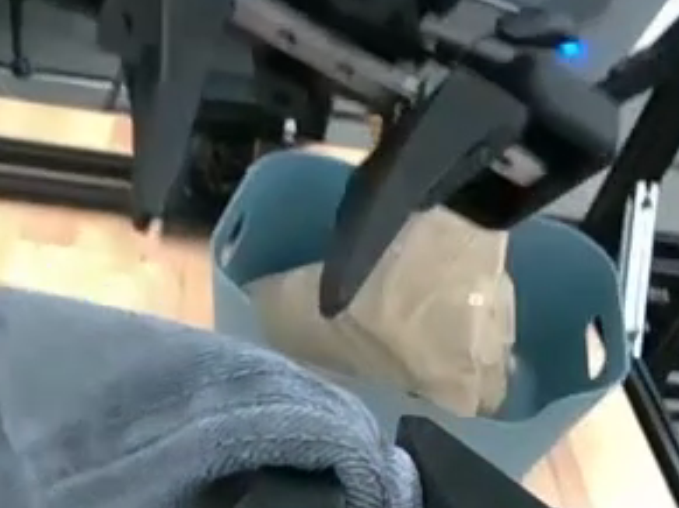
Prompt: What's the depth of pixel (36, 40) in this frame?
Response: 268.4 centimeters.

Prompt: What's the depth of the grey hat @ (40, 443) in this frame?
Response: 10.3 centimeters.

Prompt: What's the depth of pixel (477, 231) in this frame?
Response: 48.0 centimeters.

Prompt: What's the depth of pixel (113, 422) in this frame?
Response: 9.9 centimeters.

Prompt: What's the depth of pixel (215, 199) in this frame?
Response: 68.6 centimeters.

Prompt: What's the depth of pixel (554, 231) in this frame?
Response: 58.5 centimeters.

